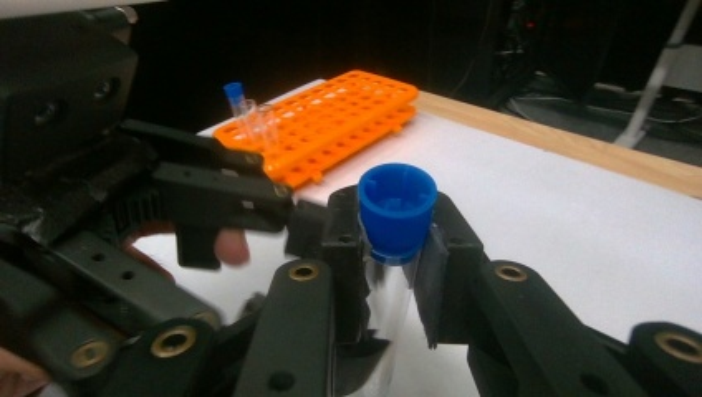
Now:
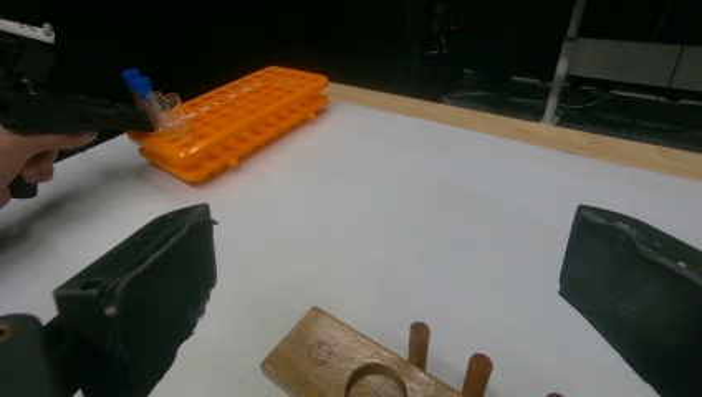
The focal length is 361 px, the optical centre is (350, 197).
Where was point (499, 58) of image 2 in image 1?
[581, 63]
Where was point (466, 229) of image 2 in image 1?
[586, 288]
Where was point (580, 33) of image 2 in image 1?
[686, 40]
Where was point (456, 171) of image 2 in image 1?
[567, 211]
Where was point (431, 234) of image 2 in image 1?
hidden
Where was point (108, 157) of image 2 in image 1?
hidden
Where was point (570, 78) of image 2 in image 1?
[665, 89]
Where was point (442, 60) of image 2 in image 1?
[515, 61]
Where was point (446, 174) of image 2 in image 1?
[555, 214]
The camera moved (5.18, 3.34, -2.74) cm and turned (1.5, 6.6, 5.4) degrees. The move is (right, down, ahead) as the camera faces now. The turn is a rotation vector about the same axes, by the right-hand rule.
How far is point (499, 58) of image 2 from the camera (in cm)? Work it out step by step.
Same point in image 1: (581, 63)
Lens distortion: small
Without the rotation = (581, 63) rotated by (-1.5, -6.6, -5.4) degrees = (513, 64)
Shift in x = 513 - 499 = 14 px
Pixels from centre = 513 - 350 = 163 px
Depth = (focal length * move right - pixels from centre * move ahead) / shift = (361 * 5.18 - 163 * (-2.74)) / 14 = (1869.98 - (-446.62)) / 14 = 2316.6 / 14 = 165.5 cm
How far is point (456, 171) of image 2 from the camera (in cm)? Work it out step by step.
Same point in image 1: (567, 211)
Lens distortion: small
Without the rotation = (567, 211) rotated by (-1.5, -6.6, -5.4) degrees = (515, 202)
Shift in x = 515 - 456 = 59 px
Pixels from centre = 515 - 350 = 165 px
Depth = (focal length * move right - pixels from centre * move ahead) / shift = (361 * 5.18 - 165 * (-2.74)) / 59 = (1869.98 - (-452.1)) / 59 = 2322.08 / 59 = 39.4 cm
